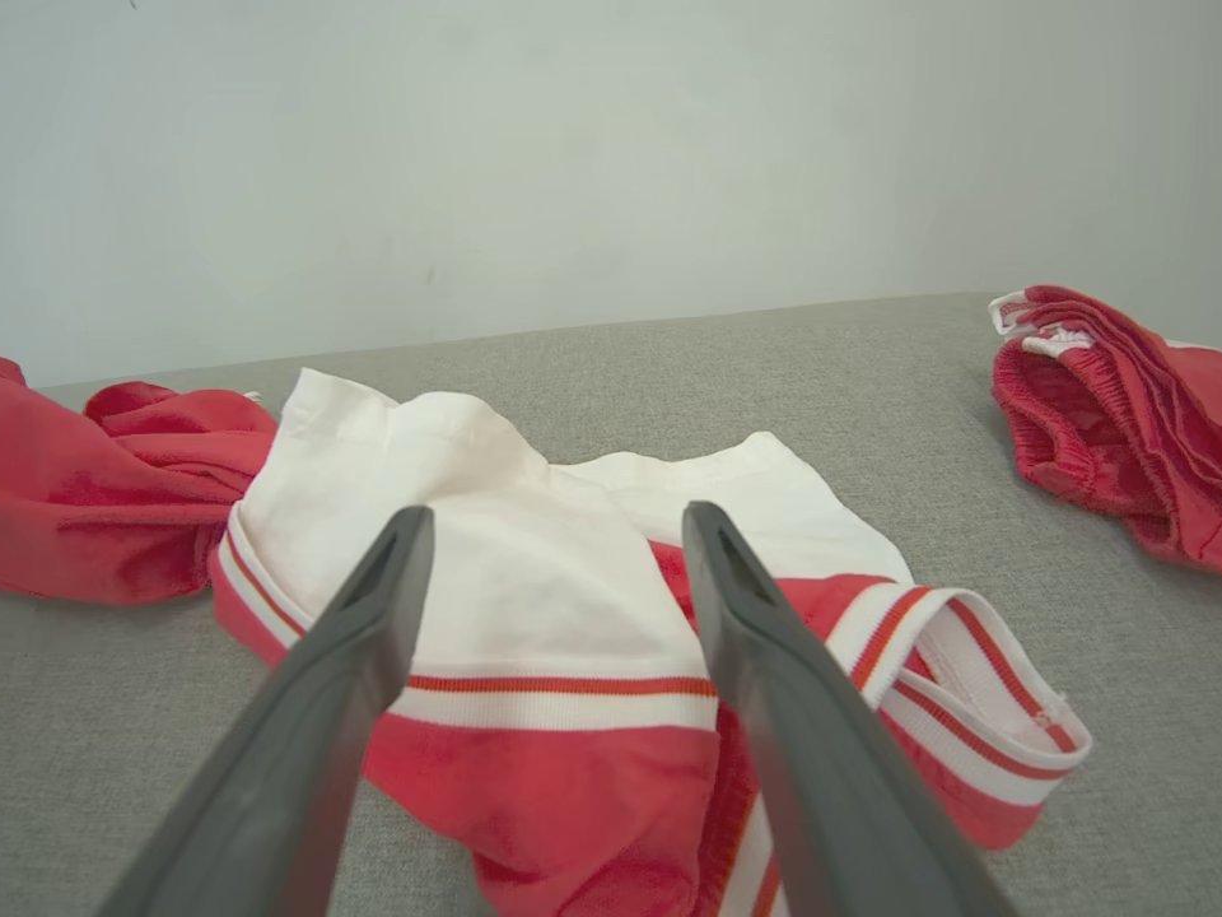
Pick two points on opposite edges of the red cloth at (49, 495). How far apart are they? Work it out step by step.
Actual size ~ 7.2 cm
Endpoints: (35, 594), (62, 408)
Apparent size = sqrt((62 - 35)**2 + (594 - 408)**2) = 188 px
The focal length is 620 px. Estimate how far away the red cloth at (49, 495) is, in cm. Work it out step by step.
Depth = focal length * actual size / apparent size = 620 * 7.2 / 188 = 23.7 cm
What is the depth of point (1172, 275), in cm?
60.3
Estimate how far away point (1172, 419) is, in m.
0.208
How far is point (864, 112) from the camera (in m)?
0.530
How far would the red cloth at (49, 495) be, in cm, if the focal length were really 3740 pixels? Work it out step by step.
Depth = focal length * actual size / apparent size = 3740 * 7.2 / 188 = 143.2 cm
